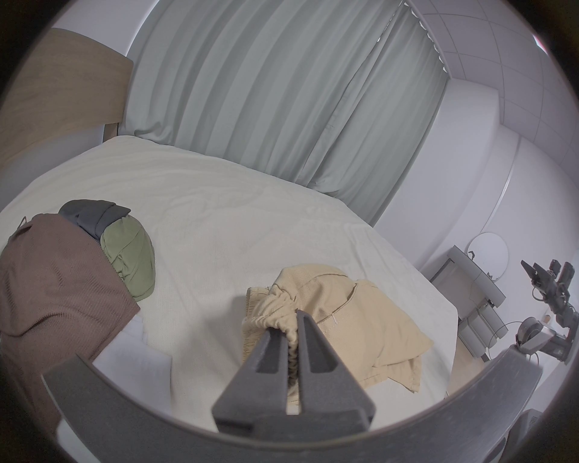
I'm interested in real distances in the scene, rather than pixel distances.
| point-to-point distance point (414,242)–point (315,196) | 147.6 cm |
| point (329,255) depth estimate | 49.0 cm |
| point (411,149) z distance from camera | 146.5 cm |
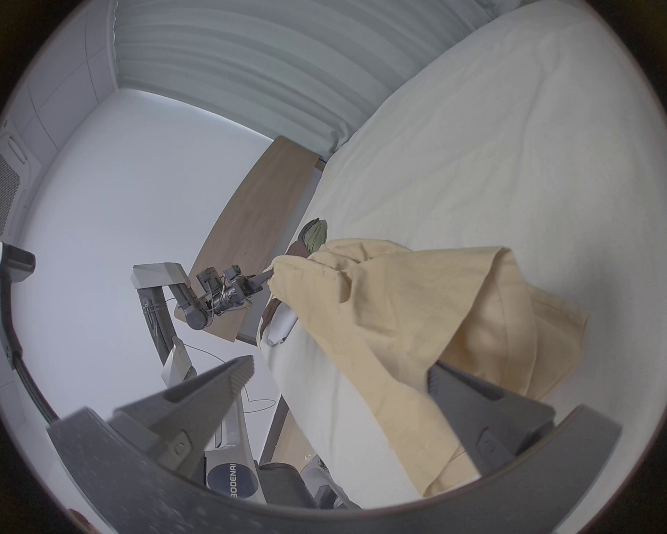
| point-to-point distance point (252,177)–point (291,425) | 172.3 cm |
| point (167,243) depth estimate | 87.3 cm |
| point (291,425) z distance from camera | 97.9 cm |
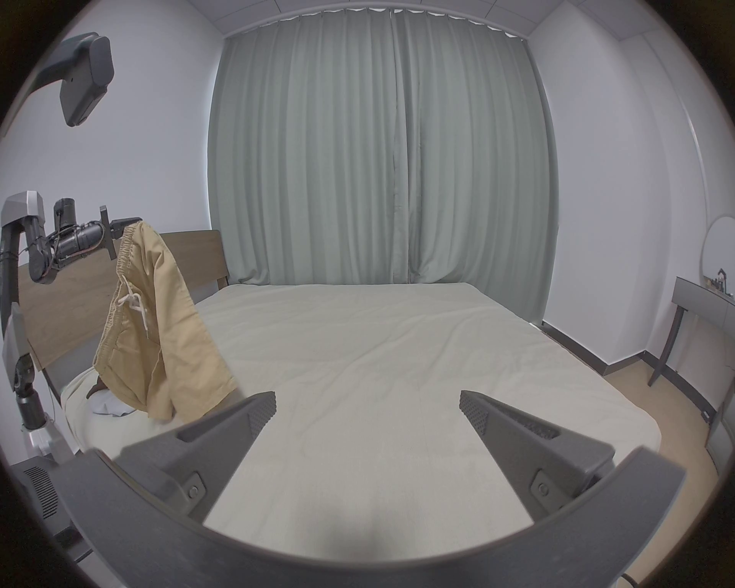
| point-to-point distance point (474,229)–point (523,351) | 101.8 cm |
| point (523,351) depth estimate | 56.5 cm |
| point (474,229) z distance from camera | 129.8 cm |
